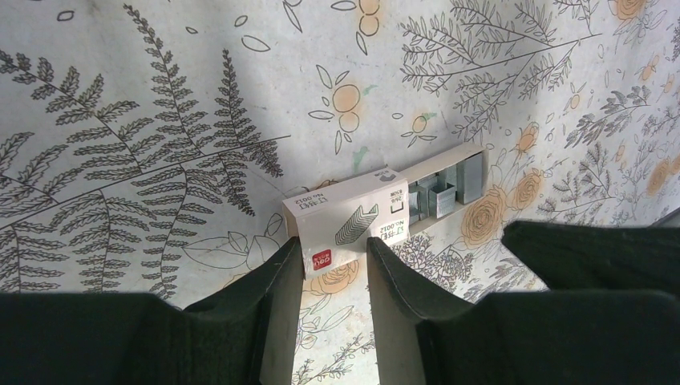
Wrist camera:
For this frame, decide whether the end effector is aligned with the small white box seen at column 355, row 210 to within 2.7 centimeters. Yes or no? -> Yes
